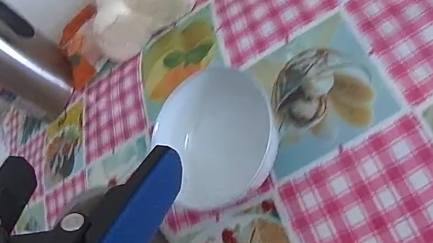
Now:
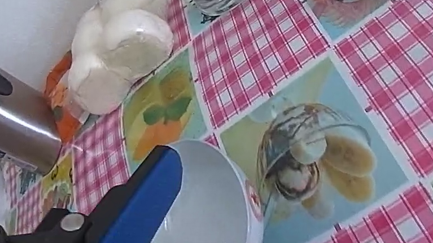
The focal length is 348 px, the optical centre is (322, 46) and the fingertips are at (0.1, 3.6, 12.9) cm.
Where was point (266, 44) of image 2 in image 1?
[283, 1]
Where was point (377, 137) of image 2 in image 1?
[377, 75]
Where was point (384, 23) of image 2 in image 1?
out of view
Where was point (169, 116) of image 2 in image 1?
[189, 60]
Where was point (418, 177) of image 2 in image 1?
[410, 107]
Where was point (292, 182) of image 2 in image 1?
[302, 112]
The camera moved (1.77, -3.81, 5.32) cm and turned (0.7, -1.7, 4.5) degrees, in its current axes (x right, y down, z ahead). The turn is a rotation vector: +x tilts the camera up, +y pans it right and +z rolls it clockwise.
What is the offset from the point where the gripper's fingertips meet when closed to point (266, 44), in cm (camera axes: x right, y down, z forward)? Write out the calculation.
In image 1: (283, 1)
Lens distortion: small
With the camera's turn undone = (283, 1) rotated by (-0.7, 1.7, -4.5) degrees = (290, 8)
Parallax in y = 8 - 44 = -36 px
Pixels from centre = 8 - 46 = -38 px
Depth = (focal length * move down - pixels from centre * move ahead) / parallax = (348 * (-3.81) - (-38) * 5.32) / (-36) = (-1325.88 - (-202.16)) / (-36) = -1123.72 / (-36) = 31.2 cm
Right of the camera = (x - centre x) * depth / focal length = (266 - 322) * 31.2 / 348 = -5.0 cm
Down from the camera = (y - centre y) * depth / focal length = (44 - 46) * 31.2 / 348 = -0.2 cm
Offset = (right, down, depth) - fingertips = (-5.0, -0.2, 31.2) - (0.1, 3.6, 12.9) = (-5.1, -3.8, 18.3) cm
Would closing now pinch that exact spot? no
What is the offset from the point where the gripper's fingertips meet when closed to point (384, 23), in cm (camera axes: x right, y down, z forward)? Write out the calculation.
In image 1: out of view, so can't triangulate
Depth ~ 26.9 cm
Right of the camera = (x - centre x) * depth / focal length = (384 - 322) * 26.9 / 348 = 4.8 cm
Down from the camera = (y - centre y) * depth / focal length = (23 - 46) * 26.9 / 348 = -1.8 cm
Offset = (right, down, depth) - fingertips = (4.8, -1.8, 26.9) - (0.1, 3.6, 12.9) = (4.7, -5.4, 14.0) cm
Would closing now pinch that exact spot? no
